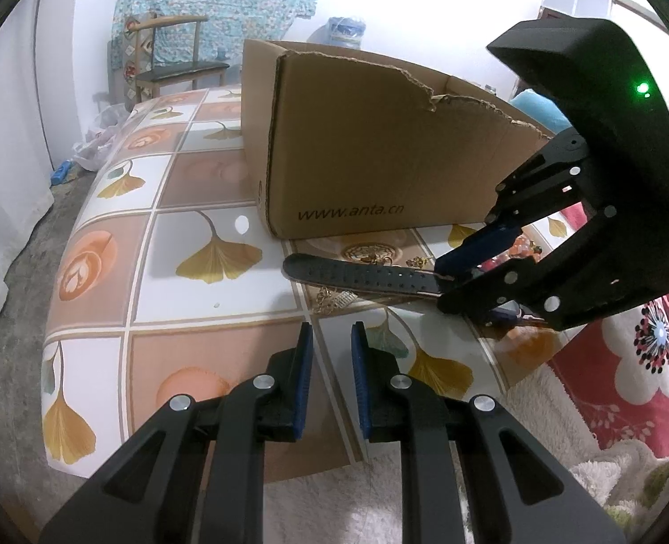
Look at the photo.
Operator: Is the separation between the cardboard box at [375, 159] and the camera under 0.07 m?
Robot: nope
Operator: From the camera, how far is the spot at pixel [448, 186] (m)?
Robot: The spot at pixel [448, 186] lies at roughly 0.183 m from the camera.
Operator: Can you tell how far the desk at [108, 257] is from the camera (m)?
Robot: The desk at [108, 257] sits 0.134 m from the camera.
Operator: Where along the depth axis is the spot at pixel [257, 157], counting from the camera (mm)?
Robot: The camera is separated from the spot at pixel [257, 157] by 158 mm.
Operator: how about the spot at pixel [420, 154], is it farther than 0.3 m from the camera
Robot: nope
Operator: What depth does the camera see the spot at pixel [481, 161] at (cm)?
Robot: The distance between the lens and the spot at pixel [481, 161] is 17.1 cm.
